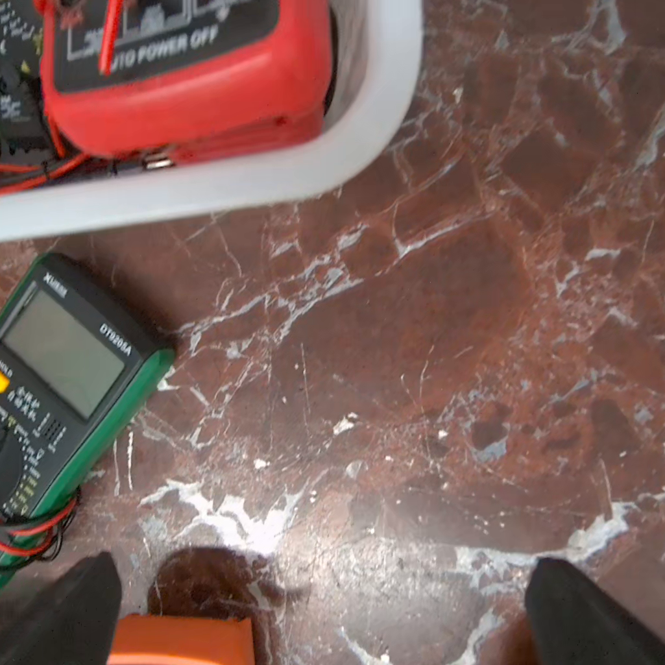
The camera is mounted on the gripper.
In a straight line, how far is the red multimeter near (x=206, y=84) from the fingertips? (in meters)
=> 0.119 meters.
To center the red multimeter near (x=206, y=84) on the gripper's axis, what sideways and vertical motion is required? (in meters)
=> 0.032 meters to the left; 0.090 meters up.
